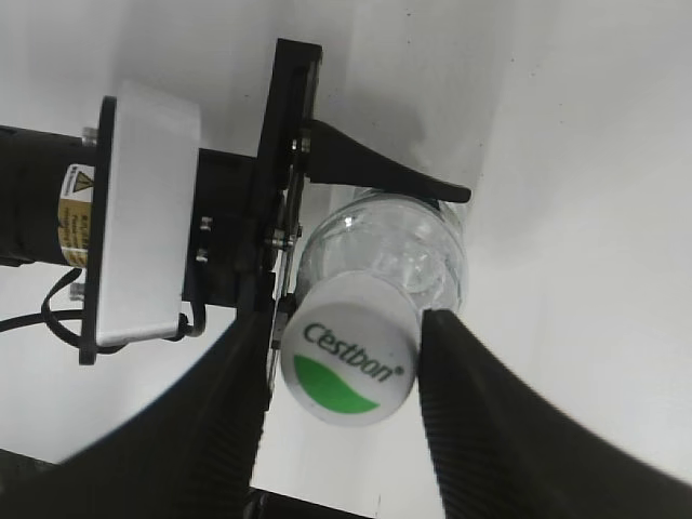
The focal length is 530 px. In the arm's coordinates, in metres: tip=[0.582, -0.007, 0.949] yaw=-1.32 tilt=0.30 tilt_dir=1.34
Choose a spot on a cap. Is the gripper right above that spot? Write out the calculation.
Cap: at (348, 363)
Where the gripper would land: (343, 350)
Error right in the picture ≈ 0.003 m
Error up in the picture ≈ 0.001 m
Picture right, in the arm's axes = (cos(yaw), sin(yaw)) = (cos(-1.32), sin(-1.32)) = (0.248, -0.969)
Picture up, in the arm's axes = (-sin(yaw), cos(yaw)) = (0.969, 0.248)
Move = error right × picture right + error up × picture up = 0.003 × (0.248, -0.969) + 0.001 × (0.969, 0.248) = (0.002, -0.003) m
Target = tip + move = (0.582, -0.007) + (0.002, -0.003) = (0.584, -0.010) m
Distance to move = √(0.002² + (-0.003)²) = 0.004 m
Lined up (within 0.02 m)? 0.004 < 0.02, so yes
